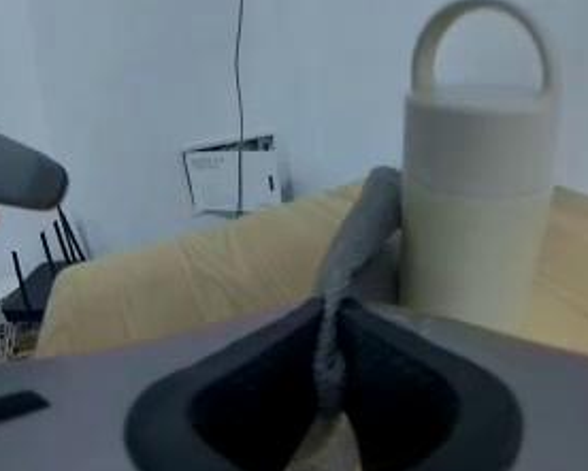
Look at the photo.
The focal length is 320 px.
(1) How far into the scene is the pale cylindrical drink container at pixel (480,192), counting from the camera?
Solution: ~9.3 cm
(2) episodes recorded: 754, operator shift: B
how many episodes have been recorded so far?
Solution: 754 episodes have been recorded.
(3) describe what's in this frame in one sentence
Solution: A dark gripper is pinching a grey cloth over a yellowish covered surface, with a pale lidded bottle beside it and a white wall behind.
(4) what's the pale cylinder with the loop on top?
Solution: a bottle or tumbler with a carry handle
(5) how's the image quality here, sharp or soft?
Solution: It's soft and a bit blurry, with dim, bluish lighting.
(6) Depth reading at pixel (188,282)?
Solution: ~31.5 cm
